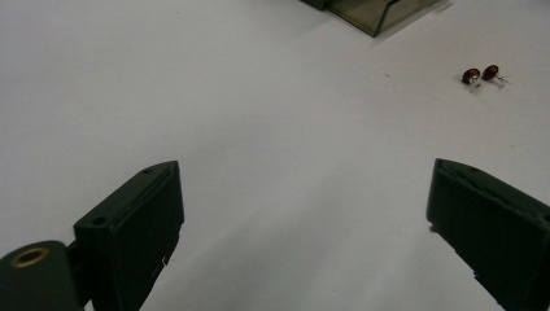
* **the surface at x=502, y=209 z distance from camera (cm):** 6.5
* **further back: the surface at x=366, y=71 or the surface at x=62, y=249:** surface at x=366, y=71
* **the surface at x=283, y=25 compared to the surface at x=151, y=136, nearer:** surface at x=151, y=136
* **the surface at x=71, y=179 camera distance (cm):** 15.0
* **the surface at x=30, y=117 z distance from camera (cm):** 17.5
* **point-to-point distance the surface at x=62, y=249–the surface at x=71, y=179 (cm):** 11.2
